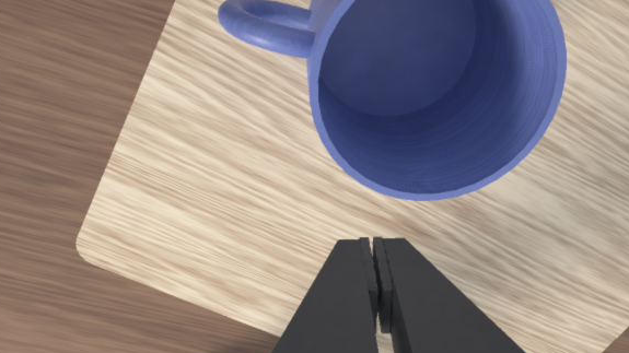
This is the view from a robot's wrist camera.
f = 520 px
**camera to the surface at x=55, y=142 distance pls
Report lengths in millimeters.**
282

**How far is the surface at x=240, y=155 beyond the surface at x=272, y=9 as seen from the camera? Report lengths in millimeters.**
60

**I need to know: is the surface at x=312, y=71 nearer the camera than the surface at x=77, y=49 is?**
yep

